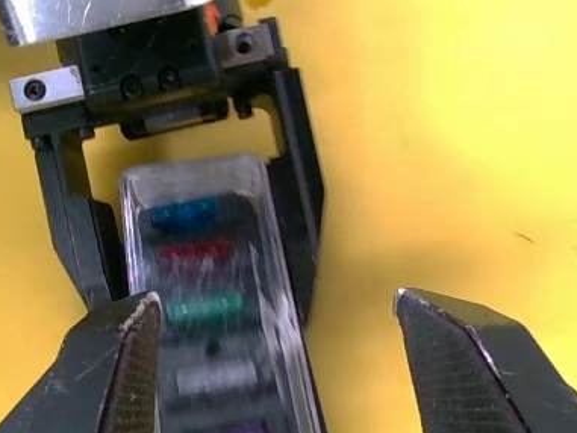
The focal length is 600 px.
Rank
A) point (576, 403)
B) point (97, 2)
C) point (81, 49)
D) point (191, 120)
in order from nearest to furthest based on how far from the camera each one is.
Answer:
1. point (576, 403)
2. point (97, 2)
3. point (81, 49)
4. point (191, 120)

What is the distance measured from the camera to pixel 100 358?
0.233 feet

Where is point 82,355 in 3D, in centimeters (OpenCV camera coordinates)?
(-2.6, 1.7, 7.2)

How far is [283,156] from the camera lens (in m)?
0.172

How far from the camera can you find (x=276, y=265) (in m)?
0.156

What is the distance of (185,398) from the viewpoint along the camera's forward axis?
0.140 m

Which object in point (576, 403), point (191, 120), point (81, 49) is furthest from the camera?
point (191, 120)

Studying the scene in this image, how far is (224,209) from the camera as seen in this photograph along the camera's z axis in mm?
158

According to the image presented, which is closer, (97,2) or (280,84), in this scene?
(97,2)

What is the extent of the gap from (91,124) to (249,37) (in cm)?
5.0

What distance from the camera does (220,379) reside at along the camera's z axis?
14.3 centimetres

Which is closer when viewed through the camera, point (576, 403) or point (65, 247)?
point (576, 403)

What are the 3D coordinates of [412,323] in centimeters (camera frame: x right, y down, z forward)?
(2.0, 1.7, 9.8)

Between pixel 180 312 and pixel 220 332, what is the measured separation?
1.1 centimetres

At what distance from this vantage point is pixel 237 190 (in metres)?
0.158

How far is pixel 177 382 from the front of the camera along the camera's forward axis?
5.59 inches

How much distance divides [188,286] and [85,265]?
0.036 metres

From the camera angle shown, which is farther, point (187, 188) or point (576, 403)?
point (187, 188)

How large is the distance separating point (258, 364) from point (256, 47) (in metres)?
0.084

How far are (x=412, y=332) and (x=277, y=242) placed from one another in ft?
0.215

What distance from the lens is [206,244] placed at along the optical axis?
6.14 inches

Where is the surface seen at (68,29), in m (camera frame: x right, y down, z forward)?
(-0.042, -0.036, 0.113)
